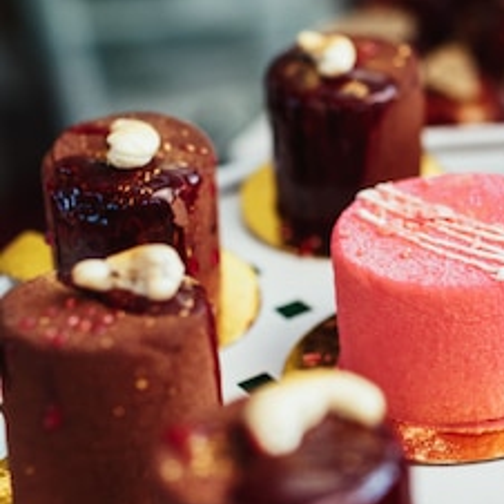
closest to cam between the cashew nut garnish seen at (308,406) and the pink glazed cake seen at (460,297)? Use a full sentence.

Comparing the cashew nut garnish seen at (308,406) with the pink glazed cake seen at (460,297), the nearer to the camera is the cashew nut garnish.

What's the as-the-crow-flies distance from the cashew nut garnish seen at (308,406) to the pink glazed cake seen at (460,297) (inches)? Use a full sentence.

As the crow flies, the cashew nut garnish seen at (308,406) to the pink glazed cake seen at (460,297) is 3.6 in.

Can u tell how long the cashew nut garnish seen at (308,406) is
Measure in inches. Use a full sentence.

In the real world, the longest dimension of the cashew nut garnish seen at (308,406) is about 1.0 in.

